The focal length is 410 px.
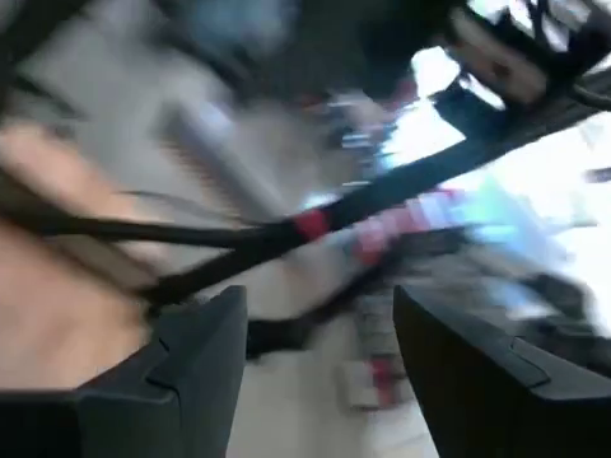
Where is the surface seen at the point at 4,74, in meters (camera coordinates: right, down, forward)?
(-0.292, -0.150, 0.382)

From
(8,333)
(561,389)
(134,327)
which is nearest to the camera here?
(561,389)

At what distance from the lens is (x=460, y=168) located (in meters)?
0.454

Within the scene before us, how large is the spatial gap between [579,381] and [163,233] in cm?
52.3

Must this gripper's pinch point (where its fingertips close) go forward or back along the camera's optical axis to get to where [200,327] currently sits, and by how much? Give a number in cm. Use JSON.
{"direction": "back", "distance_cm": 3.4}

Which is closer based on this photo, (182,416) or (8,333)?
(182,416)

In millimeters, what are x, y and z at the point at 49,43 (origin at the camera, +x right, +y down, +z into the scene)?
(-258, -187, 400)

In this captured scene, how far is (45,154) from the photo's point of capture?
589 mm

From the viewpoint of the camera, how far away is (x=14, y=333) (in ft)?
1.482

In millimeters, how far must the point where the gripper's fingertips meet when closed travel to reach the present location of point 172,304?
595

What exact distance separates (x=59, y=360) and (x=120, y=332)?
0.110 m

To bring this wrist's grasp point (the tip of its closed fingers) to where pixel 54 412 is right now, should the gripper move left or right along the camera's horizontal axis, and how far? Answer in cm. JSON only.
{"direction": "left", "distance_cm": 2.6}

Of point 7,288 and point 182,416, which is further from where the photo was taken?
point 7,288

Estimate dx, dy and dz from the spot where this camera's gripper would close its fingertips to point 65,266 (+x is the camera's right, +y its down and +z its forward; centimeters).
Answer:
(-33.8, 3.2, 44.3)

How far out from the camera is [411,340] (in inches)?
3.71

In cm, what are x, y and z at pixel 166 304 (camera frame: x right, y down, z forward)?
(-22.5, 12.2, 65.0)

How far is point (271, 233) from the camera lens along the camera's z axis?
0.508 meters

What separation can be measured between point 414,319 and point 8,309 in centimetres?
52.4

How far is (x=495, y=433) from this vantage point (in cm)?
6.5

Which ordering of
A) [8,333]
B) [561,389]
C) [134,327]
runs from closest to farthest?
[561,389] < [8,333] < [134,327]

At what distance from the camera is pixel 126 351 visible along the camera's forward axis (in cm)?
59.1

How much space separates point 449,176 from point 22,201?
0.521m

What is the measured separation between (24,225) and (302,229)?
1.188 feet

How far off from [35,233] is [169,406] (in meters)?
0.583

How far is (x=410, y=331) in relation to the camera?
95 millimetres

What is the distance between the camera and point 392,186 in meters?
0.474

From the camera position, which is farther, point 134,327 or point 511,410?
point 134,327
